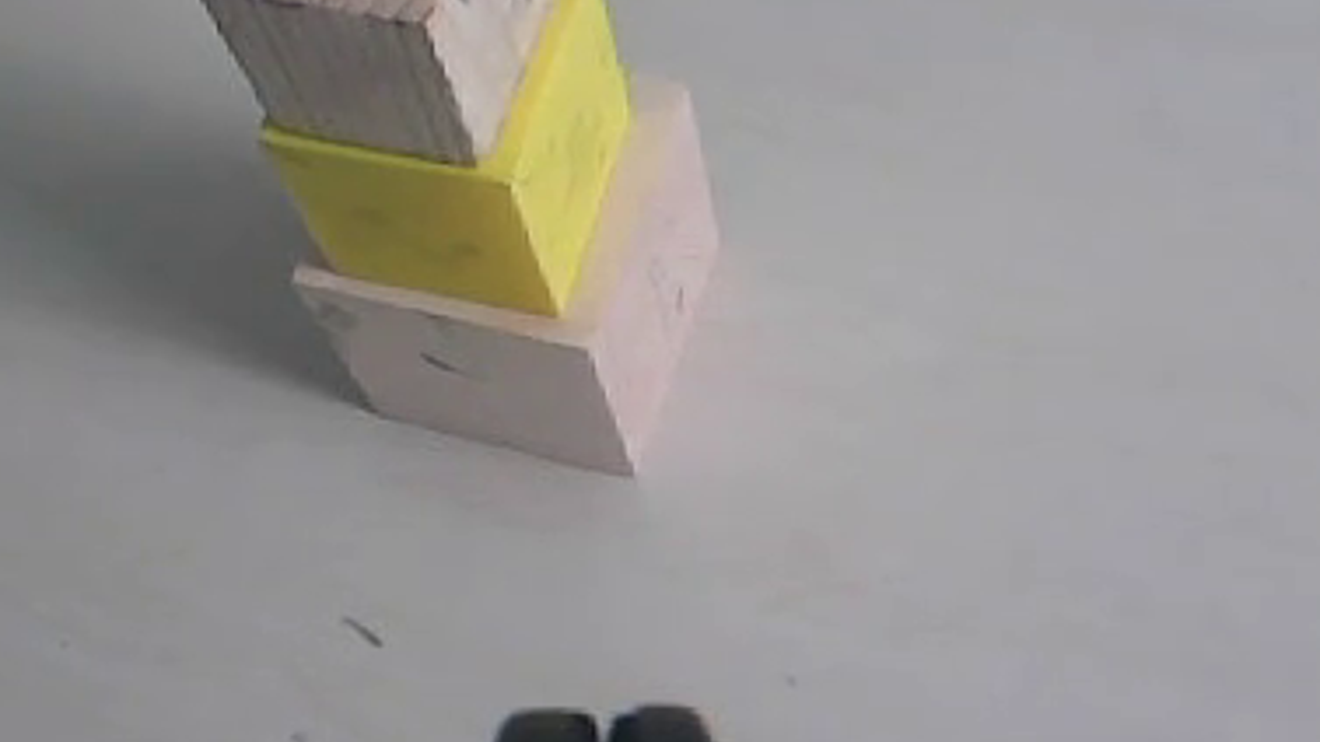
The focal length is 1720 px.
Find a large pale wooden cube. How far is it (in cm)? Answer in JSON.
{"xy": [568, 390], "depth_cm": 43.0}
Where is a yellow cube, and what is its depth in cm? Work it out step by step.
Position in the image: (491, 232)
Opposite edges: (334, 265), (626, 98)
Span in pixels = sqrt((626 - 334)**2 + (265 - 98)**2) = 336 px
Real span ~ 8.0 cm
Distance = focal length * real span / span in pixels = 1720 * 8.0 / 336 = 41.0 cm
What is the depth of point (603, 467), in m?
0.472
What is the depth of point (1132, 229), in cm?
48.0
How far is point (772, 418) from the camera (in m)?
0.474
